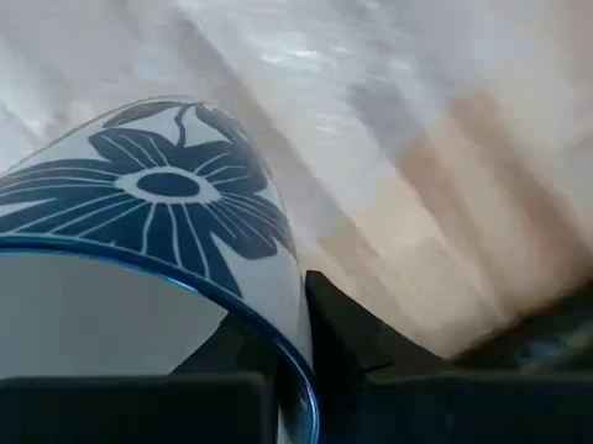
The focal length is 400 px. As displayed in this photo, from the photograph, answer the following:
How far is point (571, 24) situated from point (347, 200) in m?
0.17

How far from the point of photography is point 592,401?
3.7 cm

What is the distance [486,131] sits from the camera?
0.28m

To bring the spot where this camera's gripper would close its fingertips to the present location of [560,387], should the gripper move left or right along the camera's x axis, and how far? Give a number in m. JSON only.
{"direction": "right", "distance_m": 0.024}

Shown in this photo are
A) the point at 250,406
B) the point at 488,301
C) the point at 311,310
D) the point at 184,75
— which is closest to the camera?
the point at 250,406

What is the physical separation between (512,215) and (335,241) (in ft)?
0.41

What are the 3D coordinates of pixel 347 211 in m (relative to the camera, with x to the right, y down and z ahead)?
(0.035, -0.007, 0.289)

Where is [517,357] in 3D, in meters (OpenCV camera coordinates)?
(0.161, 0.099, 0.310)

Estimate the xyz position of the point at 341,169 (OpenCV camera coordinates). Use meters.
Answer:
(0.030, -0.036, 0.279)

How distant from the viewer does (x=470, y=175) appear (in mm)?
286

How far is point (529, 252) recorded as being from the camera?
0.31m

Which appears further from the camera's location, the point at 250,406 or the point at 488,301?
the point at 488,301

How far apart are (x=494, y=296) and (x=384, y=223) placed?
10.4 centimetres

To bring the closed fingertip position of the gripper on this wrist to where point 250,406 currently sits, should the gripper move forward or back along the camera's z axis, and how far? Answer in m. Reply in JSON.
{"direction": "back", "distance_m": 0.076}

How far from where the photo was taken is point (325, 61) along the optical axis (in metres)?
0.26

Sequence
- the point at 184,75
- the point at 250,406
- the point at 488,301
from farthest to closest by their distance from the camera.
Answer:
the point at 488,301
the point at 184,75
the point at 250,406

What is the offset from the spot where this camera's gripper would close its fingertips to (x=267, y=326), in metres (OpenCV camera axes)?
(-0.004, -0.001, -0.041)

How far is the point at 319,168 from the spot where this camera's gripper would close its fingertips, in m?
0.18

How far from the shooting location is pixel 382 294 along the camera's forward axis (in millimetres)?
310

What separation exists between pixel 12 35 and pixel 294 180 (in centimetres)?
20.6

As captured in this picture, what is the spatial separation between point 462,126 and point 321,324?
0.779 ft

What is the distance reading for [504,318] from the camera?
1.059 ft

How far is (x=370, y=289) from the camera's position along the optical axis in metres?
0.31

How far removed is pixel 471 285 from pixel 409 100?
145 millimetres

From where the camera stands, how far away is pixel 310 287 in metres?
0.09

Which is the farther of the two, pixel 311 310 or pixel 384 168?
pixel 384 168
